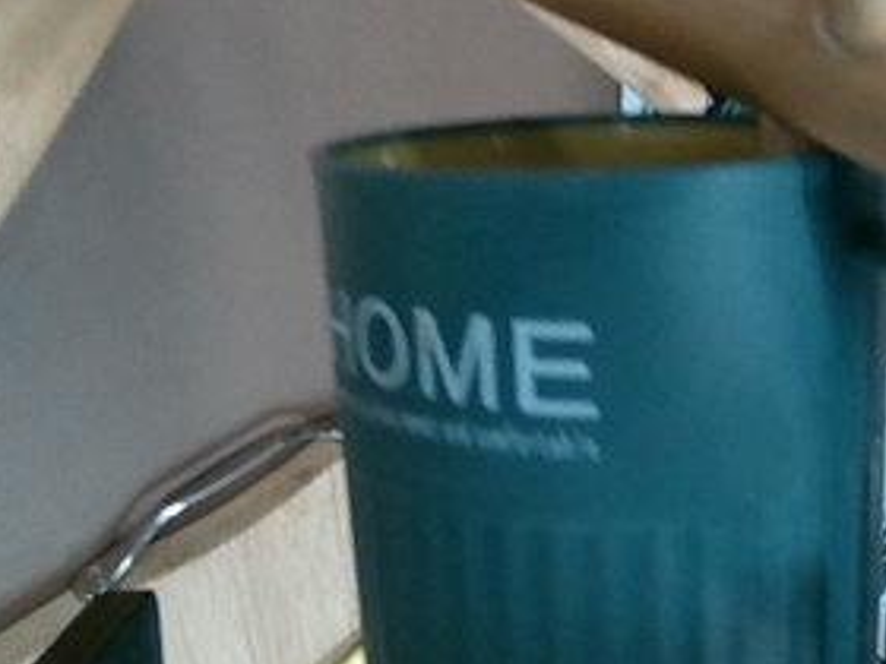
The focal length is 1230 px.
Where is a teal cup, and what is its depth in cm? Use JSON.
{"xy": [612, 330], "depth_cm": 14.0}
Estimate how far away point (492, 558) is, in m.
0.150
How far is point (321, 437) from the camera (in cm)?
46.3
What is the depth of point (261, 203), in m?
0.401
